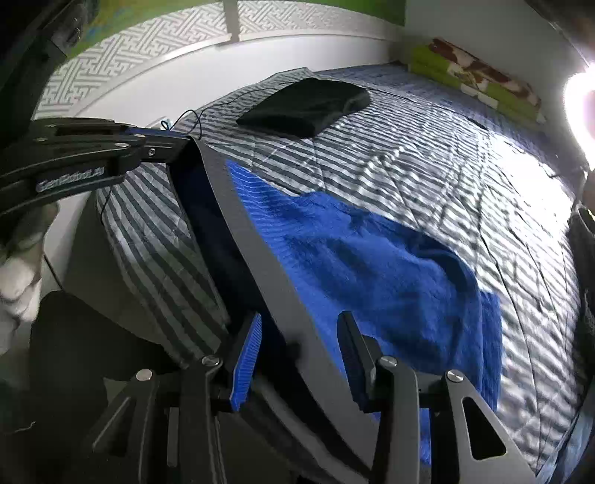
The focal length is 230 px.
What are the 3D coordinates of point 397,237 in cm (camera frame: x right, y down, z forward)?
(10.4, -2.2, 22.8)

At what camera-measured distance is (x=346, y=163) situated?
1.049 ft

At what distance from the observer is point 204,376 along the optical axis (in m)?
0.067

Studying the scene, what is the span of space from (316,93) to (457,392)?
0.543 m

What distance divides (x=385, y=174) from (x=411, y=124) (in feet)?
0.800

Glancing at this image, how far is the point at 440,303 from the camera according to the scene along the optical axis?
0.595 ft

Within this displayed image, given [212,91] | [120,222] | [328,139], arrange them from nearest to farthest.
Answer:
[120,222], [328,139], [212,91]

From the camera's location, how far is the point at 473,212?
0.255m

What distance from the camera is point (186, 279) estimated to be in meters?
0.223

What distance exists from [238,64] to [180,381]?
0.838m

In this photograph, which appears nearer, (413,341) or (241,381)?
(241,381)

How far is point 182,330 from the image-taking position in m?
0.191

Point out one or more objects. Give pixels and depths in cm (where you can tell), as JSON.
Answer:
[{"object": "shorts", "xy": [353, 253], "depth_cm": 21.3}, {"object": "waistband", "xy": [242, 223]}]

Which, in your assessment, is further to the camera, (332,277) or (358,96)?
(358,96)

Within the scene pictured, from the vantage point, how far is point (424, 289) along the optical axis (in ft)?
0.615

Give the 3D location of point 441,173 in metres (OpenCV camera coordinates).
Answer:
(0.233, -0.138, 0.303)

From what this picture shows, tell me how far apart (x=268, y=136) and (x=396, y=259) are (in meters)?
0.327

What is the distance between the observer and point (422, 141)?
14.26 inches
